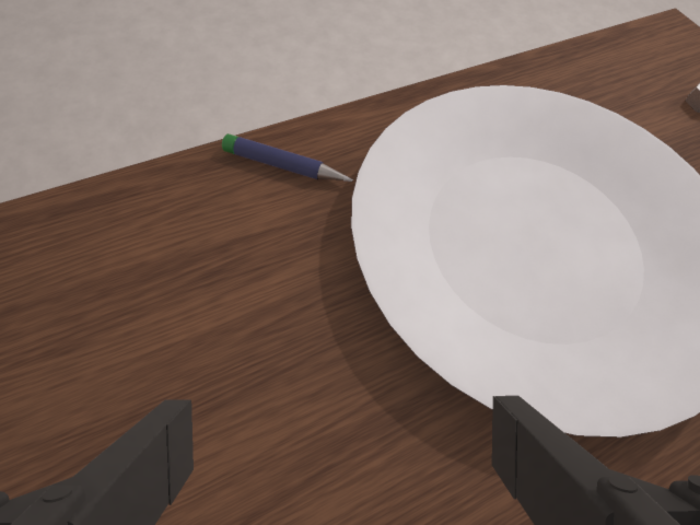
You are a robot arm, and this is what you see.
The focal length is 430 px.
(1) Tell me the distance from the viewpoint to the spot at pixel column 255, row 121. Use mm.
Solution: 1256
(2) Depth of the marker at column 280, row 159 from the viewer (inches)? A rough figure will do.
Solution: 12
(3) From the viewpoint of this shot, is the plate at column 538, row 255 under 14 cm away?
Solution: No
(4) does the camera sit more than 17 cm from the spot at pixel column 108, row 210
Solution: Yes
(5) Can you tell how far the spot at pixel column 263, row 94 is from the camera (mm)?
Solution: 1311
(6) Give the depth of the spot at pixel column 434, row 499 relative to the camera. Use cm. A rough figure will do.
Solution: 21
